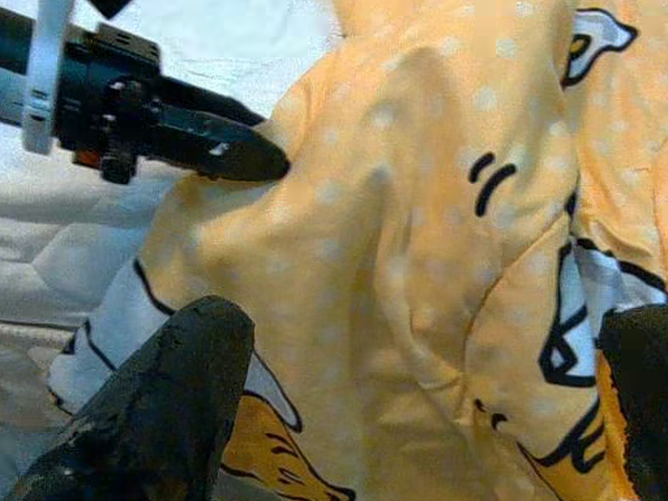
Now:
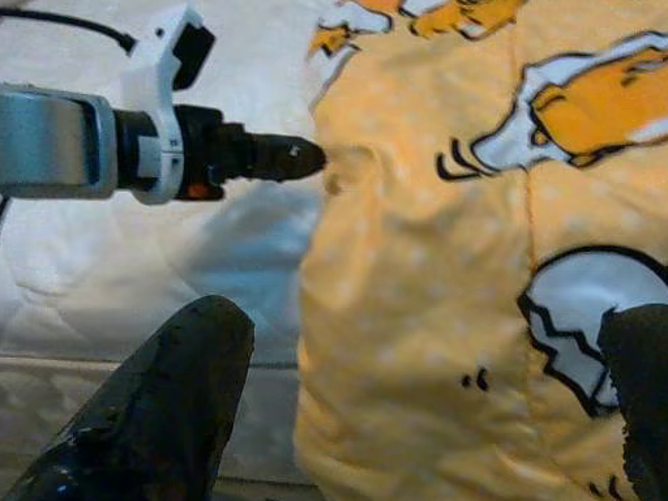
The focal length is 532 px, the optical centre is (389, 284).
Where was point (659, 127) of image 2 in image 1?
hidden
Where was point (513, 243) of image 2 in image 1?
[301, 226]
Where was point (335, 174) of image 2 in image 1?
hidden
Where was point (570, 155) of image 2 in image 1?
hidden
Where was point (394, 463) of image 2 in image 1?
hidden
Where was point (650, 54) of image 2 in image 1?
hidden
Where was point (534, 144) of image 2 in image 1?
hidden
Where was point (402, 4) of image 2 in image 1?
out of view
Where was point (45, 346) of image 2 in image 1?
out of view
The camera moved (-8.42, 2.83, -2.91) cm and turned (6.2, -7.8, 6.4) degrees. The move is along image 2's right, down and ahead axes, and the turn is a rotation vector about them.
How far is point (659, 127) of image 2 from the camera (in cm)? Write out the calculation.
Same point in image 1: hidden, so can't triangulate
Depth by eye ~ 35.0 cm
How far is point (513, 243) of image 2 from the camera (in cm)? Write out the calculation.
Same point in image 1: (301, 226)
Lens distortion: small
With the camera's turn undone = (301, 226) rotated by (-6.2, 7.8, -6.4) degrees = (372, 290)
Shift in x = 372 - 513 = -141 px
Pixels from centre = 372 - 389 = -17 px
Depth = (focal length * move right - pixels from centre * move ahead) / shift = (532 * (-8.42) - (-17) * (-2.91)) / (-141) = (-4479.44 - 49.47) / (-141) = -4528.91 / (-141) = 32.1 cm
